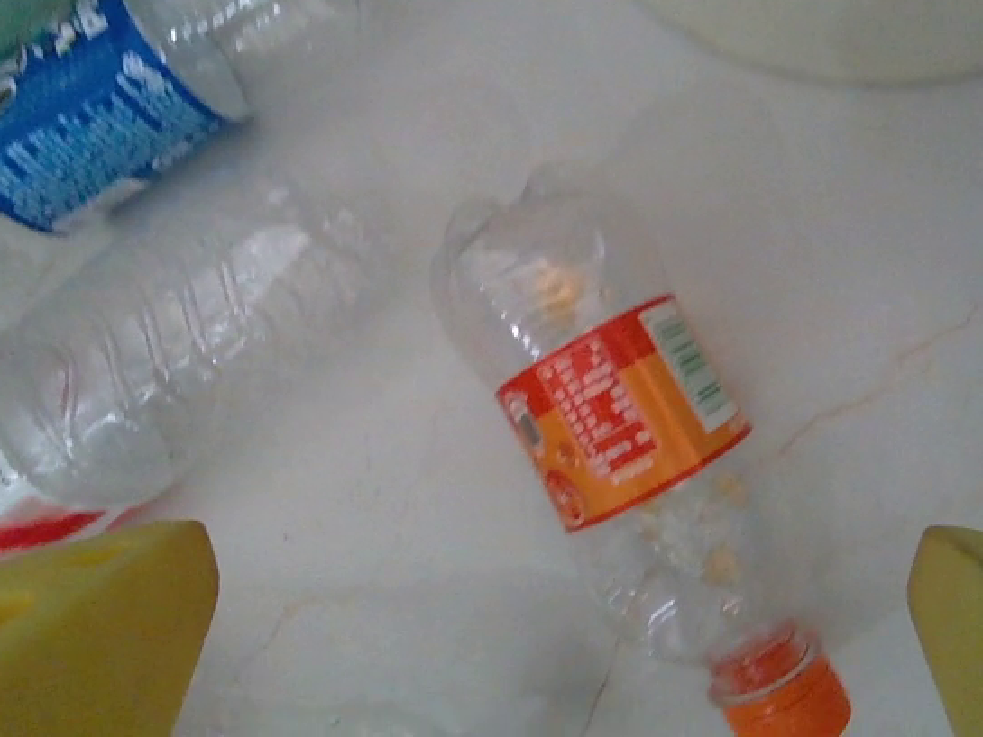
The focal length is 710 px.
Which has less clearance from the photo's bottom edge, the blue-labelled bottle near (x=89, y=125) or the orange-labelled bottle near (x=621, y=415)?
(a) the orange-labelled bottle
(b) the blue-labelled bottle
(a)

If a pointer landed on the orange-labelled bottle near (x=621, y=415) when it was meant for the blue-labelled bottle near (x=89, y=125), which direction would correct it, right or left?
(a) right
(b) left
(b)

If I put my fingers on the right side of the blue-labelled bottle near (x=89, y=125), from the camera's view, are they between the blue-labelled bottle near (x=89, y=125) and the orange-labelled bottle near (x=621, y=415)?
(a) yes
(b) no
(a)

